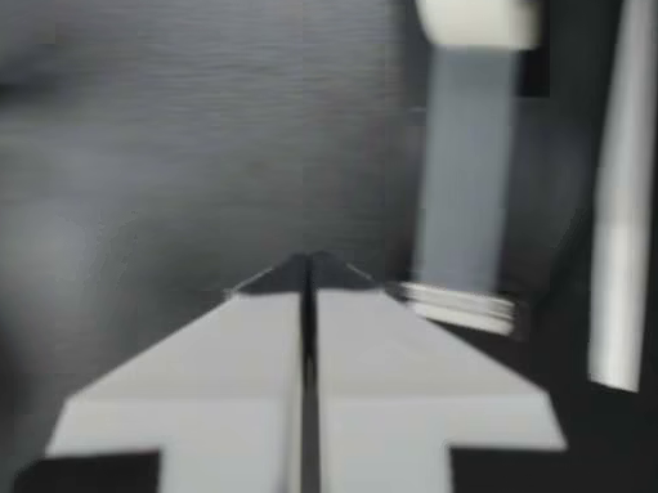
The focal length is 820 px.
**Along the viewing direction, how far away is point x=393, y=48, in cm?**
approximately 25.6 cm

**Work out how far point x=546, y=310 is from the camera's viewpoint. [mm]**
approximately 259 mm

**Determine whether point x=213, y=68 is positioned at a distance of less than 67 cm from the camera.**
yes

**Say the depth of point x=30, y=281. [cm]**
approximately 36.5 cm

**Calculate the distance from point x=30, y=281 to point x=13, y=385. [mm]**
approximately 64 mm

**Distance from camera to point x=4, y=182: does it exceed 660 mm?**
no

